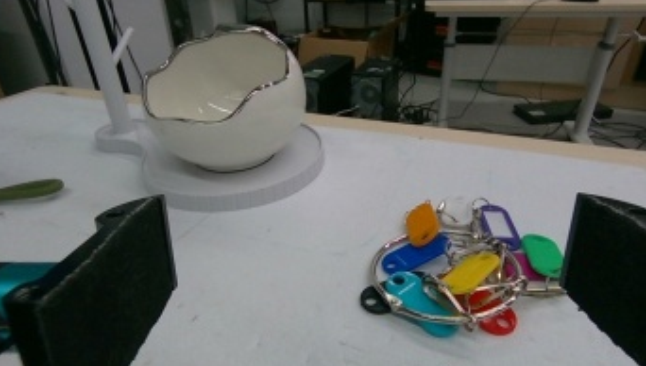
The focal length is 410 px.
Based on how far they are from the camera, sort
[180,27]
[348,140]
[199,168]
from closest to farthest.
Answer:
1. [199,168]
2. [348,140]
3. [180,27]

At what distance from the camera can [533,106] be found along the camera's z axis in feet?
6.88

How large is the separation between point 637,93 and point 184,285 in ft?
8.45

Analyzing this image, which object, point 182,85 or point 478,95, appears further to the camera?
point 478,95

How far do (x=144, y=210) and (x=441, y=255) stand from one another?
21.3 cm

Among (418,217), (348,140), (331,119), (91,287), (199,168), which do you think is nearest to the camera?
(91,287)

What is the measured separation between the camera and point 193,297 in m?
0.24

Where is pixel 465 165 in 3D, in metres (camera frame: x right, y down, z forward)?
(0.128, -0.016, 0.369)

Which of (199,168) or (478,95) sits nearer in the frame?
(199,168)

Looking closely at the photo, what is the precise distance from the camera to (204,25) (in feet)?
9.75

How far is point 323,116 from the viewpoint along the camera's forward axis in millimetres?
535

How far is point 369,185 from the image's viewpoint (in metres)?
0.35

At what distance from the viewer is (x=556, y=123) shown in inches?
78.53

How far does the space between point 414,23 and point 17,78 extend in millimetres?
2313

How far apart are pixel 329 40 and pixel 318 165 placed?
2.33 m

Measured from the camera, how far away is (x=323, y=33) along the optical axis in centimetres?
280.2

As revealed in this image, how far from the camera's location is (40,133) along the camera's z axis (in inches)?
18.95

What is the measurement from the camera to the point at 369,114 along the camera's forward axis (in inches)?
70.84

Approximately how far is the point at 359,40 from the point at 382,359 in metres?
2.60

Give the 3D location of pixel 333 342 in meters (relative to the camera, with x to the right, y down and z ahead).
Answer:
(0.005, 0.084, 0.212)

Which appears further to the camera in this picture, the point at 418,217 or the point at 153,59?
the point at 153,59

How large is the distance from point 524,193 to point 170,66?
0.32 m

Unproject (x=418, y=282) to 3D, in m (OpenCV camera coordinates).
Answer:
(0.055, 0.057, 0.235)
